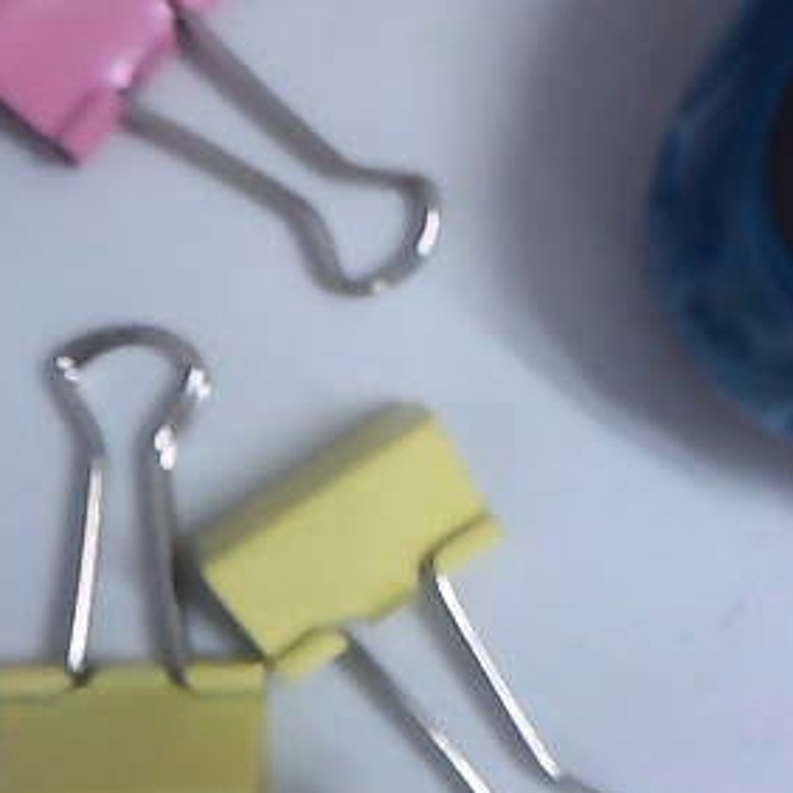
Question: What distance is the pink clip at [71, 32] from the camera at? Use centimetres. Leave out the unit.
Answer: 12.3

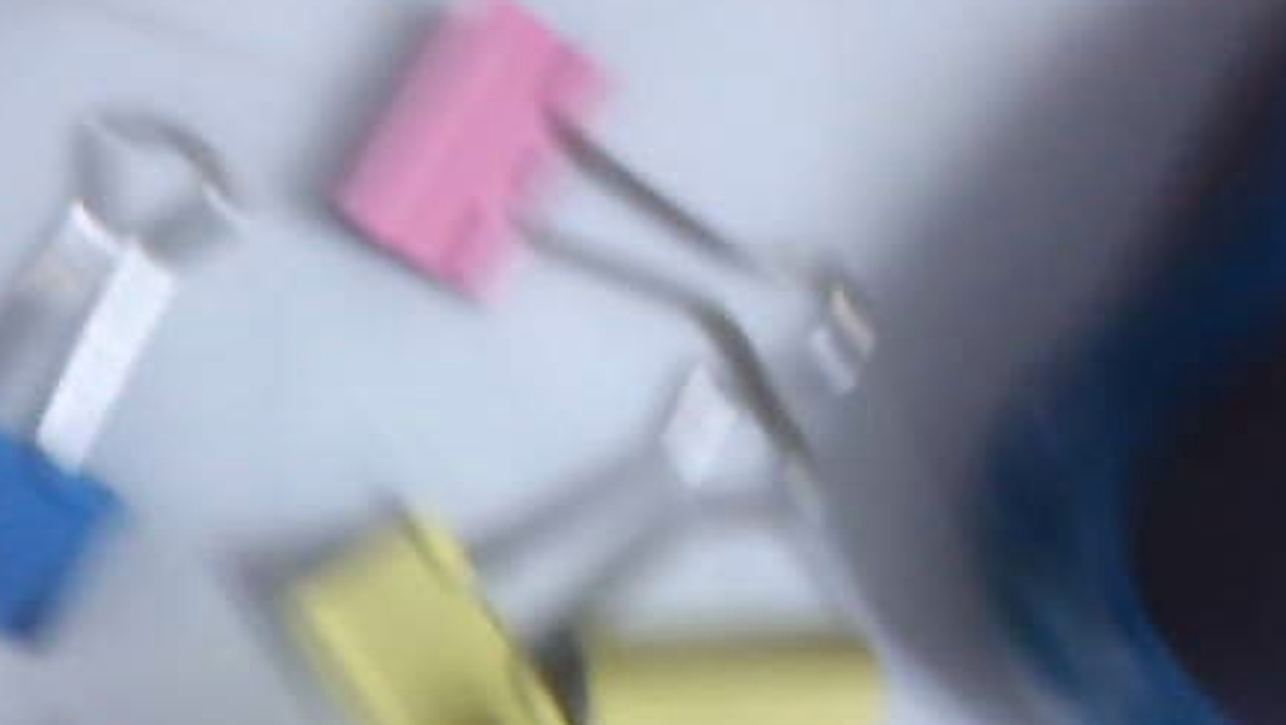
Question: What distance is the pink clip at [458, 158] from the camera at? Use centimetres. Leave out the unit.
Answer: 12.4

